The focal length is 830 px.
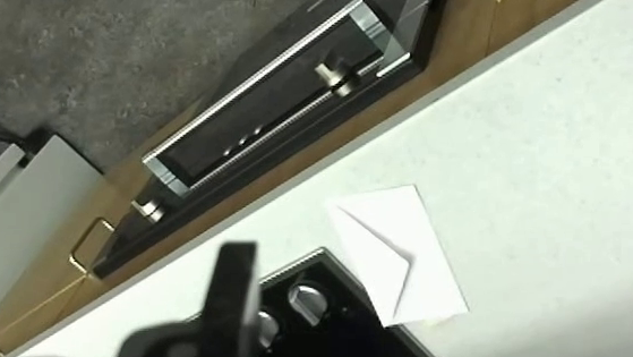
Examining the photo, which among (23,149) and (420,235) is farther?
(23,149)

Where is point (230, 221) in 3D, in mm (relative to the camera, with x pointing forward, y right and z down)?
(877, -91, 45)

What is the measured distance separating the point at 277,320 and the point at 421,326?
15.9 centimetres

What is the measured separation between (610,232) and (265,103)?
490mm

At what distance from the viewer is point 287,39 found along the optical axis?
3.696 feet

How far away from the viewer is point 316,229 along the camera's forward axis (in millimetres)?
829

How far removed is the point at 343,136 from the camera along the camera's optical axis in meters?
0.81

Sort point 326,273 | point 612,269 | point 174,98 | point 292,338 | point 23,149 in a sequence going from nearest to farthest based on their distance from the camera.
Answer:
point 612,269
point 326,273
point 292,338
point 174,98
point 23,149

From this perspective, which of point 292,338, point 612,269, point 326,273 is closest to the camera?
point 612,269

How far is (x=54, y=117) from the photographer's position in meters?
2.06

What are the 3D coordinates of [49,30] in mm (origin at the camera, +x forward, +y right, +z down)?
(1887, -609, -338)

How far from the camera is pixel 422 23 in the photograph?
882 mm

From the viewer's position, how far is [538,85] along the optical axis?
66.5 centimetres

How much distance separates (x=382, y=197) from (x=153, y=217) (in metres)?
0.50

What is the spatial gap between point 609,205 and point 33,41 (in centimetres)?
154.6

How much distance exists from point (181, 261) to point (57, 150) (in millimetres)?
1314

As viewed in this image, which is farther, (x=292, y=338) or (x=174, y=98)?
(x=174, y=98)

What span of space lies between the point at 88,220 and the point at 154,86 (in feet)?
1.26

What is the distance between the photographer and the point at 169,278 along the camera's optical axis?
947 millimetres

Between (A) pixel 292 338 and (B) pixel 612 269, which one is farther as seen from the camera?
(A) pixel 292 338

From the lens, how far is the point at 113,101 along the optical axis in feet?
6.44

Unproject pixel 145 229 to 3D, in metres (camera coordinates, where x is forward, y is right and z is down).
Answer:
(1.177, -0.243, 0.072)

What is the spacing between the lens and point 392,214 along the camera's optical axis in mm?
792
